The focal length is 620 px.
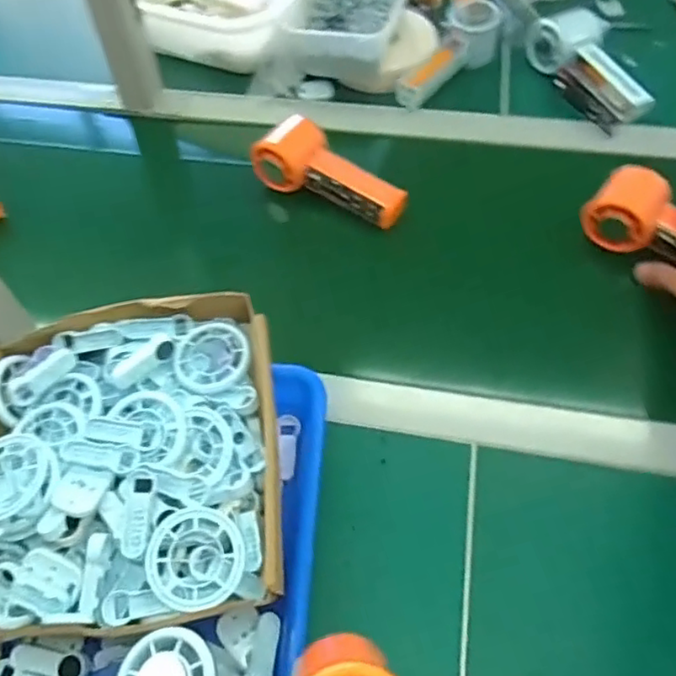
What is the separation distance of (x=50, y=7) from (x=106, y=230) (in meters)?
0.372

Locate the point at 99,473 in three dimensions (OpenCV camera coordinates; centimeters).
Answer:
(-15.4, 8.7, 39.5)

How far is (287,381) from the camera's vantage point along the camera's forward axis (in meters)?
0.495

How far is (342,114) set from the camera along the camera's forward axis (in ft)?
2.300

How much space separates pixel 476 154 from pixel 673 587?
0.518 meters

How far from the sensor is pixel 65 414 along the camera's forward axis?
1.384 ft

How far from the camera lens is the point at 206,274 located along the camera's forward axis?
915 mm

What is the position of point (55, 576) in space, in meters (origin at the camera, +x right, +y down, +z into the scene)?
(-0.171, 0.144, 0.374)

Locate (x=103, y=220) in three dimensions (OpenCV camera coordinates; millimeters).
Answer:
(-321, -160, 826)

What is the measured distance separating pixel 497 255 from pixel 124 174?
1.650 feet

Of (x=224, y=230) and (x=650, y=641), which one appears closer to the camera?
(x=650, y=641)

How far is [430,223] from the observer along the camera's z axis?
845 mm

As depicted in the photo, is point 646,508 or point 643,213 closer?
point 646,508

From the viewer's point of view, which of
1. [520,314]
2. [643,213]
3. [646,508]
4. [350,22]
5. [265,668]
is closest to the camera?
[265,668]

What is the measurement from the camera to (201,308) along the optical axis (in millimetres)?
454

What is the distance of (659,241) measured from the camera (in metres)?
0.561

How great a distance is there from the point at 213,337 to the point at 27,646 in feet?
0.784

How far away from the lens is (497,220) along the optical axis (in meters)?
0.791

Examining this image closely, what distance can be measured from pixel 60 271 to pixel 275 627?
60.1 centimetres

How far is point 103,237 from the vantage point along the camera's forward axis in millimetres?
836

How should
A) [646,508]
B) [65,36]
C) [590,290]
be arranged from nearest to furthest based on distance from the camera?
[646,508] < [590,290] < [65,36]

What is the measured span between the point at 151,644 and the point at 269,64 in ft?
1.898

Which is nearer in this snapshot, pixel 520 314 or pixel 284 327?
pixel 520 314
